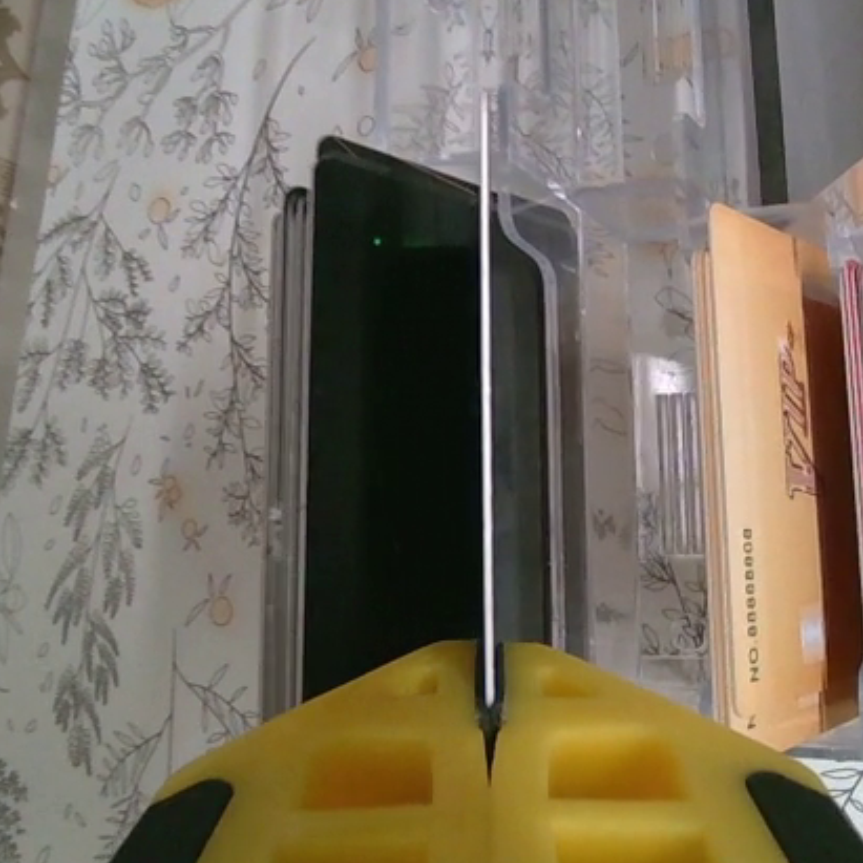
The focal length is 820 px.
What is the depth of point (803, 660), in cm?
14.1
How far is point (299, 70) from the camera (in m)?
0.267
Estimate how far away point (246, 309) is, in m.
0.261
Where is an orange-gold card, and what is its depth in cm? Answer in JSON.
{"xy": [767, 559], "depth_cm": 13.7}
